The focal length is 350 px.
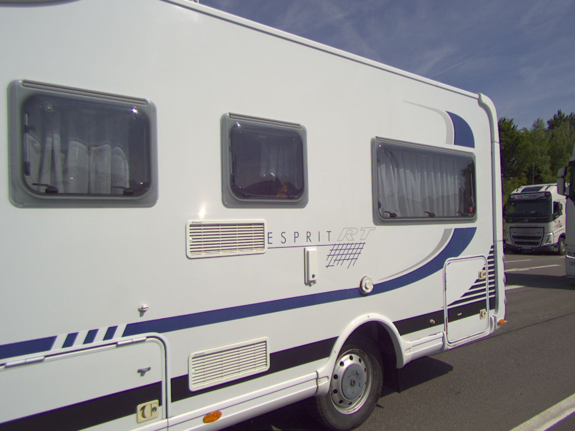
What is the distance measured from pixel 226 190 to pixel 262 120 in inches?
17.6

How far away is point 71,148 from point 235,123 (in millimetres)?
813

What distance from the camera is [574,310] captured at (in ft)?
20.1

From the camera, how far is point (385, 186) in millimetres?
2799

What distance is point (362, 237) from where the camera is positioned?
2473mm

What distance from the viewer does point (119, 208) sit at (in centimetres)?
152

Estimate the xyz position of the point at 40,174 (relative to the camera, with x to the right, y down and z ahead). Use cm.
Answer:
(-107, -17, 148)

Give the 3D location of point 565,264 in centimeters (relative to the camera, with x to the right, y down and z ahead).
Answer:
(701, 118, 927)

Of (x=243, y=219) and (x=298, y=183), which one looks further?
(x=298, y=183)

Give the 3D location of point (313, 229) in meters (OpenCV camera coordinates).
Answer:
(0.16, 0.08, 2.23)

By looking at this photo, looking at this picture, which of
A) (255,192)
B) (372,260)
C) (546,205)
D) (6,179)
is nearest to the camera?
(6,179)

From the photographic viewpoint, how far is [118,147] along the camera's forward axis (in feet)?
5.60

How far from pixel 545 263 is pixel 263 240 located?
15468mm

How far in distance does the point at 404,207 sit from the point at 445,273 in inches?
26.0

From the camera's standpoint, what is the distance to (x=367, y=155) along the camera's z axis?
2521mm

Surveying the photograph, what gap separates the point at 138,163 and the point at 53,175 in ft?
1.21

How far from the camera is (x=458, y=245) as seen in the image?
3164 millimetres

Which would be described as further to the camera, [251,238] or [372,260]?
[372,260]

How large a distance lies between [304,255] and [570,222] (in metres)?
9.87

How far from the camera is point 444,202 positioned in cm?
327

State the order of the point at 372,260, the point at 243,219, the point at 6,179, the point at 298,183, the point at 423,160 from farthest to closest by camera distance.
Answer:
the point at 423,160 > the point at 372,260 > the point at 298,183 > the point at 243,219 > the point at 6,179

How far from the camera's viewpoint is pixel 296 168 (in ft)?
7.13

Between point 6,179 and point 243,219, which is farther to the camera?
point 243,219
